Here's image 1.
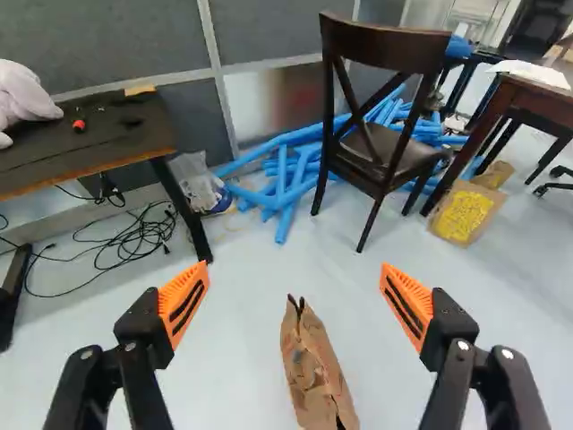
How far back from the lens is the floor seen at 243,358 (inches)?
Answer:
Roughly 32.9 inches
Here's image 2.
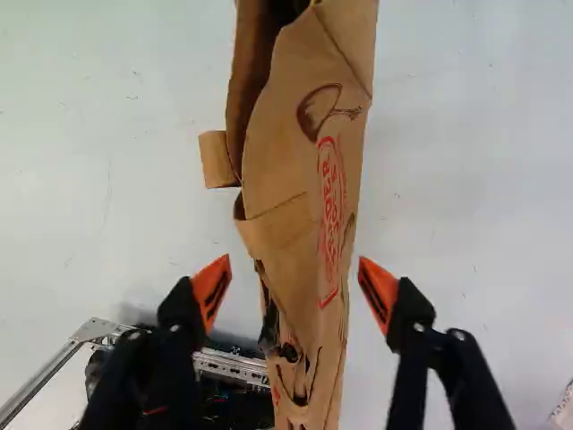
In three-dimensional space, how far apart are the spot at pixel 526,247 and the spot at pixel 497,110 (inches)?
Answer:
Roughly 12.3 inches
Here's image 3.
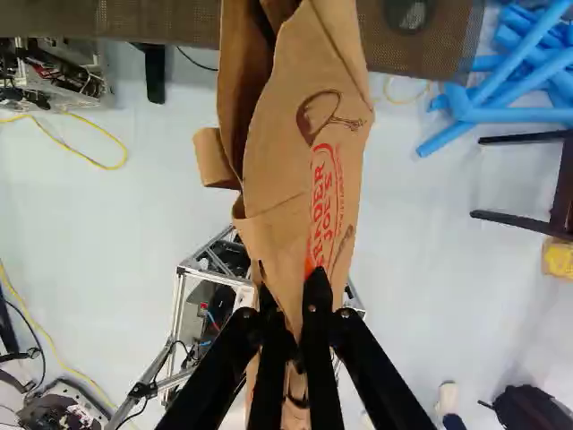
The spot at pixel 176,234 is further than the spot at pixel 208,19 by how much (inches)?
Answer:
Roughly 31.5 inches
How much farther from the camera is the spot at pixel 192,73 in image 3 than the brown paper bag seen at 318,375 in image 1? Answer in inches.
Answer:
17.4 inches
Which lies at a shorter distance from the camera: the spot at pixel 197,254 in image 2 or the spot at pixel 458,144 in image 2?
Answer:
The spot at pixel 458,144 in image 2
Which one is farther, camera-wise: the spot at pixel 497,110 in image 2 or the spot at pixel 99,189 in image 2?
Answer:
The spot at pixel 99,189 in image 2
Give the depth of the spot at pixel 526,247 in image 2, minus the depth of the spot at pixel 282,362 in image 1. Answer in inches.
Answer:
-14.7 inches
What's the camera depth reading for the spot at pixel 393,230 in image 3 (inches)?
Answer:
Roughly 44.2 inches
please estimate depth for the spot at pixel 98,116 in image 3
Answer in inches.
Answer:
Roughly 41.2 inches
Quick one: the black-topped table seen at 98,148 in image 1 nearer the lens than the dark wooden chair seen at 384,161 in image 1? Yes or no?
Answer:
Yes
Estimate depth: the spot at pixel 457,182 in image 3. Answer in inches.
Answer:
Roughly 41.4 inches
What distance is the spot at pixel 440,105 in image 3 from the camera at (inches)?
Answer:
Roughly 36.9 inches
